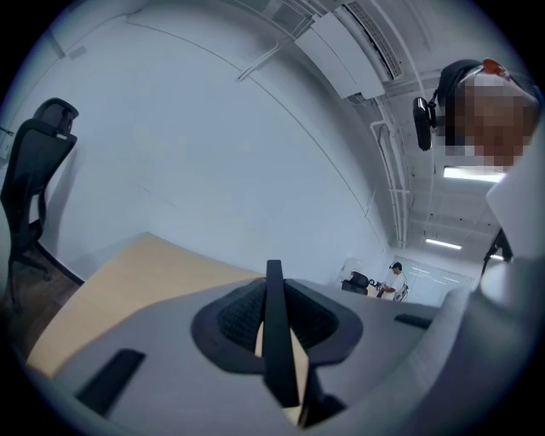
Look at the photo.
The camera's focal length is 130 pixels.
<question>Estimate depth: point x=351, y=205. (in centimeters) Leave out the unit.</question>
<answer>161.3</answer>
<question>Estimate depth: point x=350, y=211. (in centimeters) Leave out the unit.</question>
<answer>161.5</answer>
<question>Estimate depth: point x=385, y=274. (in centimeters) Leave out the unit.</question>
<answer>345.6</answer>
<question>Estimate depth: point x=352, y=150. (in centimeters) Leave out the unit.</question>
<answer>149.4</answer>
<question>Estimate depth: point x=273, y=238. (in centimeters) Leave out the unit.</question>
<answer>103.0</answer>
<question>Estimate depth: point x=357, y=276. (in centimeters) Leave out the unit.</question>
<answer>132.8</answer>
